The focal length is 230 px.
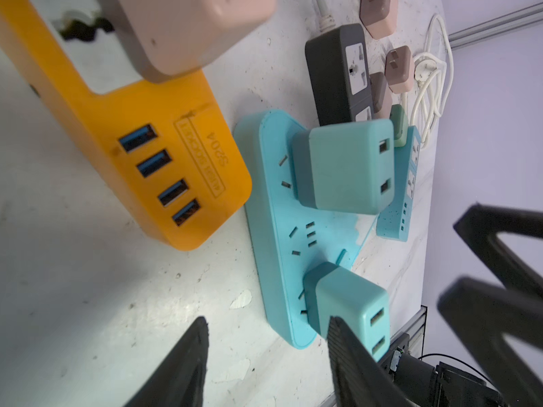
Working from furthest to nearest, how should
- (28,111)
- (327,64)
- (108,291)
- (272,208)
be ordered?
(327,64) > (272,208) > (108,291) > (28,111)

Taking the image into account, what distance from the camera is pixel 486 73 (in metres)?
0.619

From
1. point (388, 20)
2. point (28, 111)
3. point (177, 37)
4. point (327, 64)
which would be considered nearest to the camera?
point (177, 37)

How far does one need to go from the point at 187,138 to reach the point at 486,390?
0.489 m

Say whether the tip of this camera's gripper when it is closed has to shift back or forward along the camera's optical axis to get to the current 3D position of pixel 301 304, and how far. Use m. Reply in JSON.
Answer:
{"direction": "forward", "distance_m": 0.060}

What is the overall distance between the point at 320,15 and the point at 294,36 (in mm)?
47

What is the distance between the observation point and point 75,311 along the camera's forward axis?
0.095m

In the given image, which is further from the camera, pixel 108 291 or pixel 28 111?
pixel 108 291

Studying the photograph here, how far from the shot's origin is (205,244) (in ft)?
0.446

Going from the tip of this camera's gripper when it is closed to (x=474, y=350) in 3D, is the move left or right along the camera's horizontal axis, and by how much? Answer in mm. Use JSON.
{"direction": "right", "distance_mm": 64}

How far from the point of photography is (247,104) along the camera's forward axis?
0.151 metres

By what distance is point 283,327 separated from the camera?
0.157 meters

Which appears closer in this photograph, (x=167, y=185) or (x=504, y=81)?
(x=167, y=185)

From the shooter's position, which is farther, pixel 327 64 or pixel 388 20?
pixel 388 20

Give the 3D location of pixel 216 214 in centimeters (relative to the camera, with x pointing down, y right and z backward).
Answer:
(0.5, -2.5, -10.5)

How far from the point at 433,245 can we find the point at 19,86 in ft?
2.692

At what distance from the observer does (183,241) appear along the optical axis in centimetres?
9.5

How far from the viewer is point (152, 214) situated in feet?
0.282

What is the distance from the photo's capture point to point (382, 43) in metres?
0.304

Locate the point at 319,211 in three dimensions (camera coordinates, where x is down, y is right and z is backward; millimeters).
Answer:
(5, 33, -159)

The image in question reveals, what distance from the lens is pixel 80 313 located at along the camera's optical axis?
97mm

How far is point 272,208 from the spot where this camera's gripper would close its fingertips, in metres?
0.060

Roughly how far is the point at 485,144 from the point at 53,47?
33.22 inches

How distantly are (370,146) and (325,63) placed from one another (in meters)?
0.115

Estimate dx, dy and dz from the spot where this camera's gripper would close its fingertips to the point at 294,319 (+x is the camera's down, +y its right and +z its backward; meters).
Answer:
(0.022, 0.015, -0.058)

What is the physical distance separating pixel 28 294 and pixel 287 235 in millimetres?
116

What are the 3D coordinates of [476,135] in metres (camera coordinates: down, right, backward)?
(-0.174, 0.564, -0.622)
